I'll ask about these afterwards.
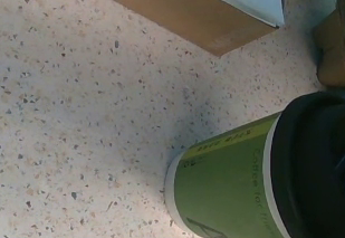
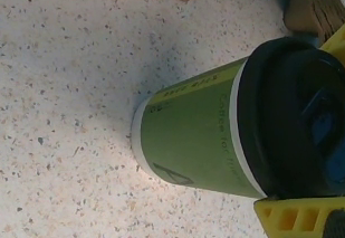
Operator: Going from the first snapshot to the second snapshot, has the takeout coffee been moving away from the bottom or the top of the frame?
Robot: the bottom
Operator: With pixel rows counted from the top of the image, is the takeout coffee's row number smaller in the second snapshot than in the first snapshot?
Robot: yes
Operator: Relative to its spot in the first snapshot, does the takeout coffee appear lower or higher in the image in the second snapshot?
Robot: higher
